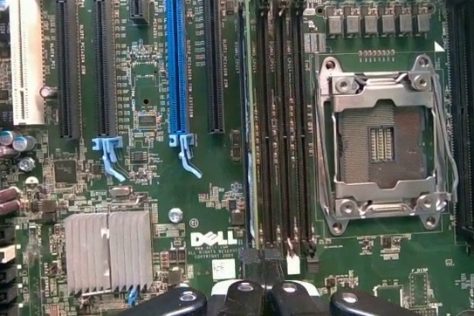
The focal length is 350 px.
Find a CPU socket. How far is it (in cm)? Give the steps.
Position in the image: (383, 142)
Opposite edges: (381, 72), (390, 217)
Apparent size = sqrt((390 - 381)^2 + (217 - 72)^2) = 145 px
Real size ≈ 8.4 cm
Distance = focal length * real size / apparent size = 350 * 8.4 / 145 = 20.3 cm
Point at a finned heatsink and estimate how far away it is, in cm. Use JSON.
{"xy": [108, 252], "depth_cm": 18.9}
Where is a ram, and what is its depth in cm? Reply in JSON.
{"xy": [248, 114], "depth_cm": 19.3}
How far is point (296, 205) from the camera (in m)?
0.20
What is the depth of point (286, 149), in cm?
19.8
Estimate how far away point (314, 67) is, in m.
0.20
